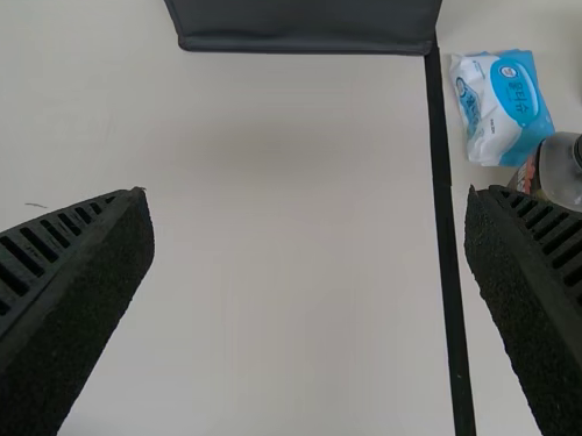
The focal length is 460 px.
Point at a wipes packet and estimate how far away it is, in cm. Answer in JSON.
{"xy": [505, 113], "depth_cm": 44.9}
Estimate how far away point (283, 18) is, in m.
0.50
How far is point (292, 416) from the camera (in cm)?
37.8
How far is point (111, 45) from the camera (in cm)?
53.6
